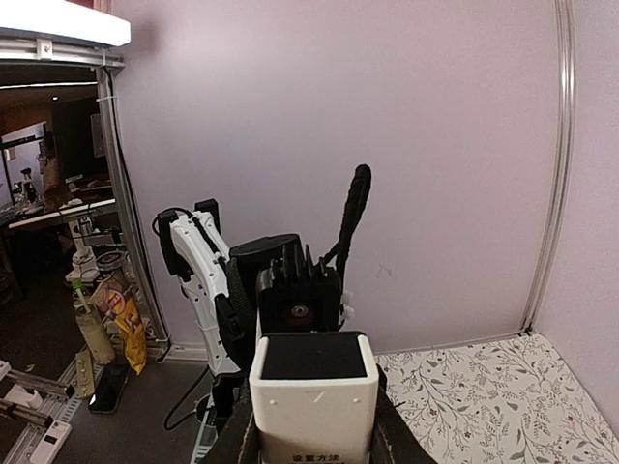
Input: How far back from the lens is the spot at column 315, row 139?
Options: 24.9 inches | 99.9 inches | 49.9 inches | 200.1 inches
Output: 24.9 inches
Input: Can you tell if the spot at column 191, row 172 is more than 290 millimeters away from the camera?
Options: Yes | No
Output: Yes
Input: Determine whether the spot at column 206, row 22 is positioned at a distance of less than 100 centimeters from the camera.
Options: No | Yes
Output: Yes
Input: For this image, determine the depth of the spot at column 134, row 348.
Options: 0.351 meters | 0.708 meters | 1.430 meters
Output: 0.708 meters
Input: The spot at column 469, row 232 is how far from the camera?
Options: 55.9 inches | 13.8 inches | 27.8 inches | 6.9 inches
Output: 27.8 inches
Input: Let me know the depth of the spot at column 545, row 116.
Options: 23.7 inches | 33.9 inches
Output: 23.7 inches
